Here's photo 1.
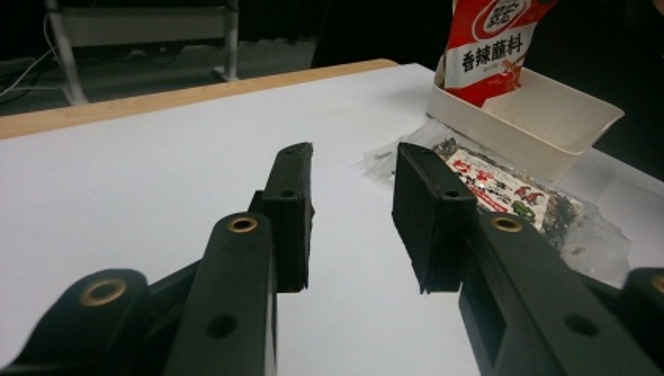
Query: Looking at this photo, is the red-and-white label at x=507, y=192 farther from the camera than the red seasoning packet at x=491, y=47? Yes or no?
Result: no
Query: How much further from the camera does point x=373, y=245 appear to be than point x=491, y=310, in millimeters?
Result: approximately 231 mm
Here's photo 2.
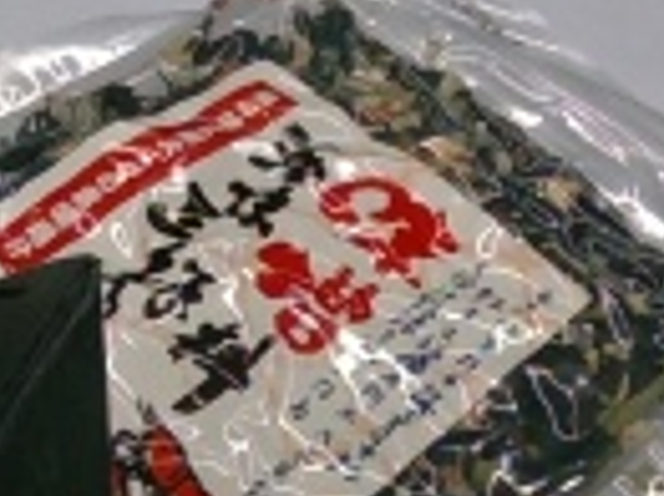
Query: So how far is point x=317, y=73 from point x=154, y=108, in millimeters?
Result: approximately 41 mm
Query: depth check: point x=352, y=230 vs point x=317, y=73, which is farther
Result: point x=317, y=73
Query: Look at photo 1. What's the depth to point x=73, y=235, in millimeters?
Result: approximately 247 mm
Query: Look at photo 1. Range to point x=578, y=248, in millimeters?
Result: approximately 340 mm
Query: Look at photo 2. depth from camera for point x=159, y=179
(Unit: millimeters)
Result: approximately 236 mm
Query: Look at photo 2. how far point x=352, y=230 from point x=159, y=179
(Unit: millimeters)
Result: approximately 43 mm
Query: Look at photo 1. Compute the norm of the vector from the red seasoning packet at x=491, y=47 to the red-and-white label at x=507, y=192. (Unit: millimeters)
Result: approximately 229 mm
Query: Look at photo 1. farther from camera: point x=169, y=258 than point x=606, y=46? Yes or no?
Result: no
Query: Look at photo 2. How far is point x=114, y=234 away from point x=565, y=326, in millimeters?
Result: approximately 94 mm
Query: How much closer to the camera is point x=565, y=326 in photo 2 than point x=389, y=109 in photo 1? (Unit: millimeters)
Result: 313 mm
